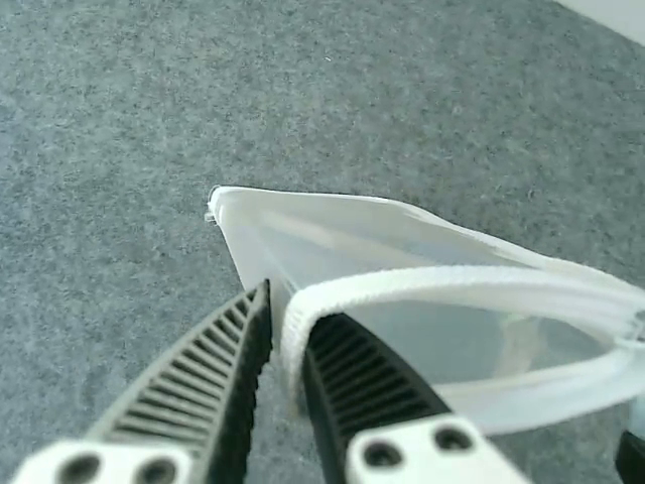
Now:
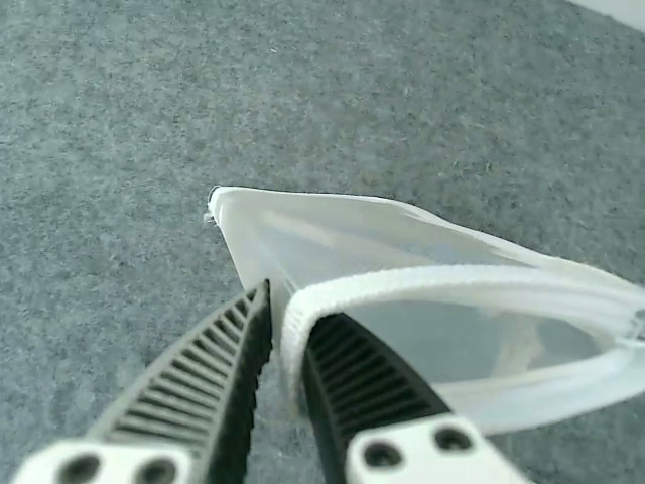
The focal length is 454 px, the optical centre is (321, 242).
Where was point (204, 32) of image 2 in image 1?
[262, 35]
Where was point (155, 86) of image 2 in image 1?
[210, 83]
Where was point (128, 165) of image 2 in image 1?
[177, 159]
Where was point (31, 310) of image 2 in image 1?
[72, 291]
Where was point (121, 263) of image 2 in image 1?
[162, 254]
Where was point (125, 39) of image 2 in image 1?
[185, 36]
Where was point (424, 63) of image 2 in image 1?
[475, 83]
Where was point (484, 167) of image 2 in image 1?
[527, 193]
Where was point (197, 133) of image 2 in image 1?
[247, 134]
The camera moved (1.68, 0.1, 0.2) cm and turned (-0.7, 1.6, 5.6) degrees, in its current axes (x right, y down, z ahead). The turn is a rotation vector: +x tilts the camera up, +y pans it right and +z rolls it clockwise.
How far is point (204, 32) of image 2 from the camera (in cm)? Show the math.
Same point in image 1: (262, 35)
Lens distortion: small
With the camera's turn undone = (262, 35) rotated by (0.7, -1.6, -5.6) degrees = (228, 35)
Parallax in x = 228 − 204 = 24 px
Pixels from centre = 228 − 321 = -93 px
Depth = (focal length × move right − pixels from centre × move ahead) ÷ parallax = (454 × 1.68 − (-93) × 0.2) ÷ 24 = (762.72 − (-18.6)) ÷ 24 = 781.32 ÷ 24 = 32.6 cm
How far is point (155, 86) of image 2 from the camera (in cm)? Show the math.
Same point in image 1: (210, 83)
Lens distortion: small
With the camera's turn undone = (210, 83) rotated by (0.7, -1.6, -5.6) degrees = (180, 88)
Parallax in x = 180 − 155 = 25 px
Pixels from centre = 180 − 321 = -141 px
Depth = (focal length × move right − pixels from centre × move ahead) ÷ parallax = (454 × 1.68 − (-141) × 0.2) ÷ 25 = (762.72 − (-28.2)) ÷ 25 = 790.92 ÷ 25 = 31.6 cm
